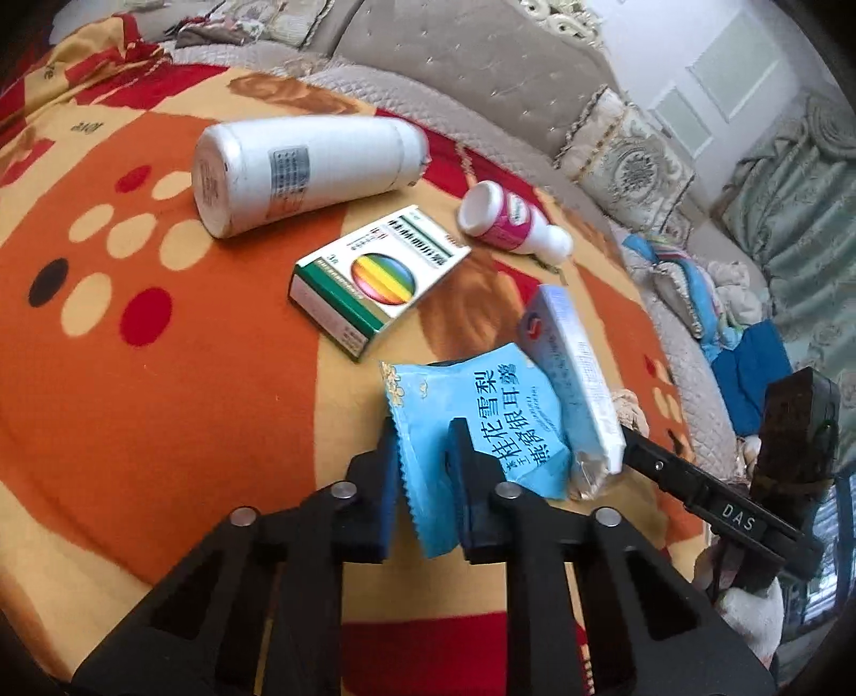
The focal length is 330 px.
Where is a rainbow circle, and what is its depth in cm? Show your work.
Position in the image: (374, 279)
Opposite edges: (351, 266), (414, 292)
Span in pixels = √((414 - 351)² + (292 - 266)²) = 68 px
Physical span ≈ 3.3 cm
Depth = focal length · physical span / span in pixels = 330 · 3.3 / 68 = 16.0 cm
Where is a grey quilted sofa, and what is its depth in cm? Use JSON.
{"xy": [481, 70], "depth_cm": 98.8}
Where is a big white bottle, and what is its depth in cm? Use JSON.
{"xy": [300, 171], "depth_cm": 14.4}
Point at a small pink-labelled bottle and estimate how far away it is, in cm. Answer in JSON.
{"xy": [509, 222], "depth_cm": 24.1}
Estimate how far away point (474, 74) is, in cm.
100.5
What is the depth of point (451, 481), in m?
0.11
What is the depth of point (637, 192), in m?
1.16
